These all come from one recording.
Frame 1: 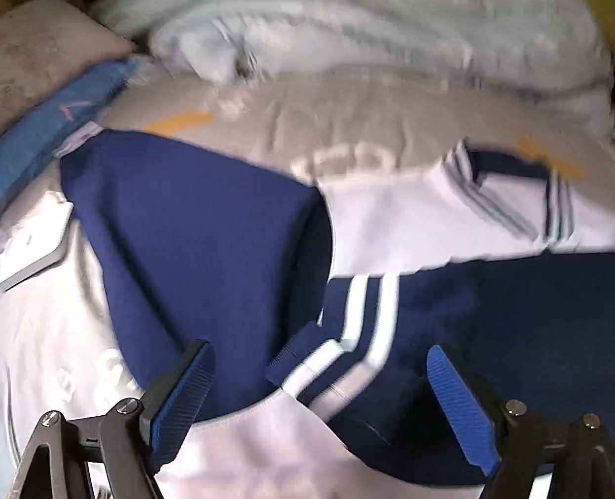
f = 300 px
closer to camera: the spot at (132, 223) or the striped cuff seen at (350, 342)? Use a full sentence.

Comparing the spot at (132, 223) and the striped cuff seen at (350, 342), the smaller distance from the camera belongs to the striped cuff seen at (350, 342).

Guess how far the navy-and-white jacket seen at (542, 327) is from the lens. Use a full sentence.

From the lens, the navy-and-white jacket seen at (542, 327) is about 18.0 cm away.

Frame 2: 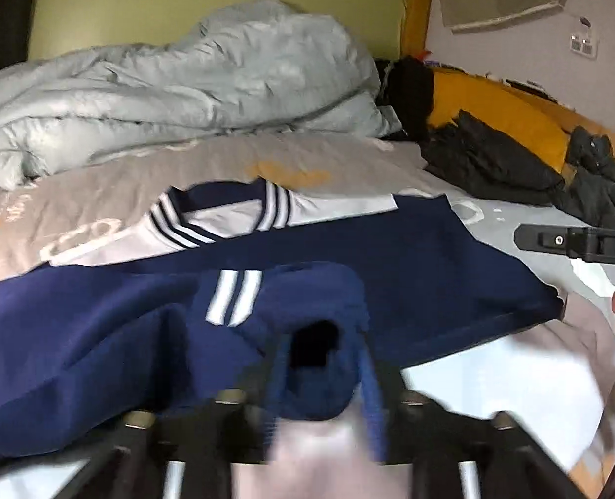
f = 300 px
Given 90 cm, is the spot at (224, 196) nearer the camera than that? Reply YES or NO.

YES

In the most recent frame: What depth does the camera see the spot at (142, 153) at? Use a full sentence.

Seen from the camera, the spot at (142, 153) lies at a depth of 55.0 cm.

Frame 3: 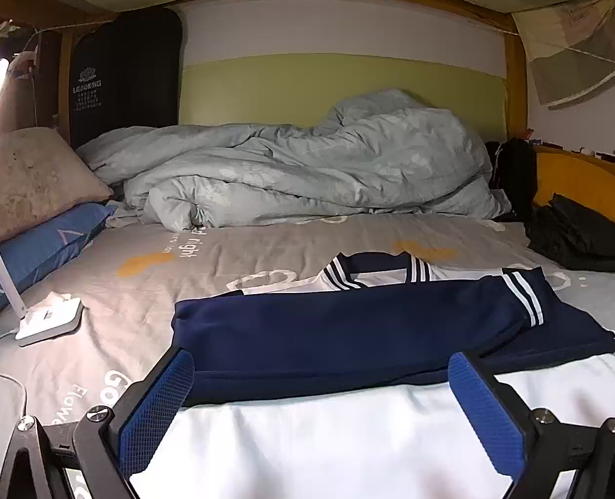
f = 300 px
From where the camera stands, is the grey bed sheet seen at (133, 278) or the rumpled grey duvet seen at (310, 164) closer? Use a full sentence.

The grey bed sheet seen at (133, 278) and the rumpled grey duvet seen at (310, 164) differ in depth, and the closer of them is the grey bed sheet.

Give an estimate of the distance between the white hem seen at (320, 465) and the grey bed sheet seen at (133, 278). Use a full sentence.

Between the white hem seen at (320, 465) and the grey bed sheet seen at (133, 278), the distance is 49.7 cm.

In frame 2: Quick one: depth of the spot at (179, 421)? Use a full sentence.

The camera sees the spot at (179, 421) at a depth of 6.7 cm.

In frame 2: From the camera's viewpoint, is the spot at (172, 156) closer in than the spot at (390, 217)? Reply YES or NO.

NO

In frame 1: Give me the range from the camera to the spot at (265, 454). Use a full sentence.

The distance between the lens and the spot at (265, 454) is 14.1 cm.

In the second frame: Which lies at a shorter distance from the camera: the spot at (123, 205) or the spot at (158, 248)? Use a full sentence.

In the depth comparison of the spot at (123, 205) and the spot at (158, 248), the closer one is the spot at (158, 248).

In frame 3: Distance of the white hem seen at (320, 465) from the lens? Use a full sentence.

Relative to the camera, the white hem seen at (320, 465) sits at a depth of 19.5 cm.

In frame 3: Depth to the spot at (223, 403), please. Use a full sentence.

In camera coordinates, the spot at (223, 403) has a depth of 23.9 cm.

